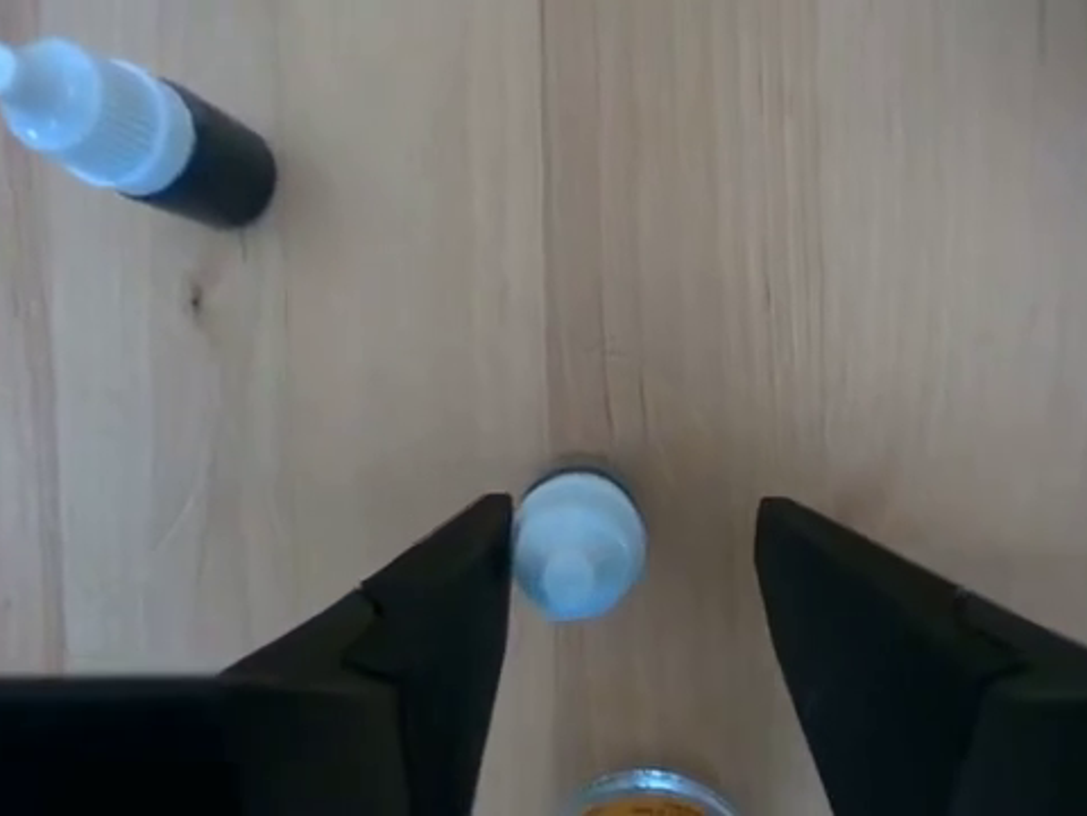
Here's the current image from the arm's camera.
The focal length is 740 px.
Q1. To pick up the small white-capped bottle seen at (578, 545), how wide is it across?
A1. ~18mm.

